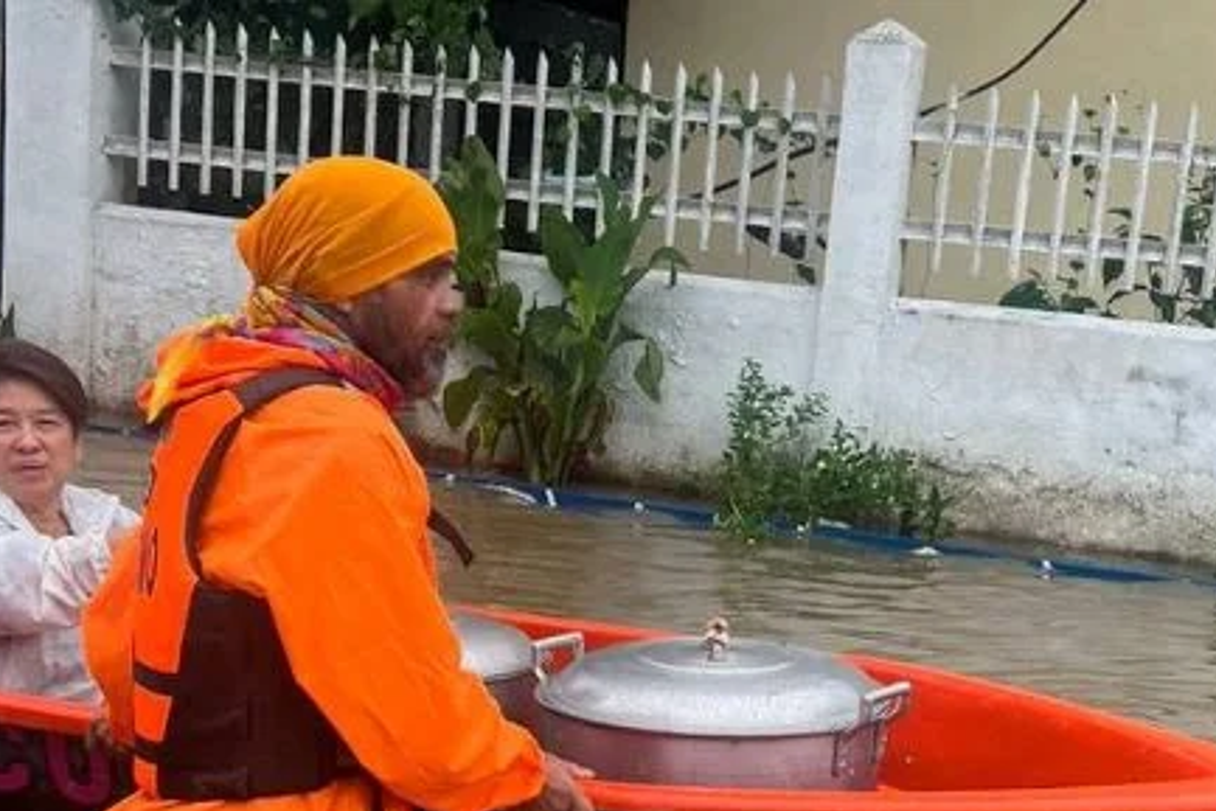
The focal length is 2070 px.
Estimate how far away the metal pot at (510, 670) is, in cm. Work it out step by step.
Edge pixels: (460, 645), (584, 645)
Physical size ≈ 23.7 cm
Apparent size = 584 − 460 = 124 px
Distance = focal length × physical size / apparent size = 2070 × 23.7 / 124 = 395.6 cm
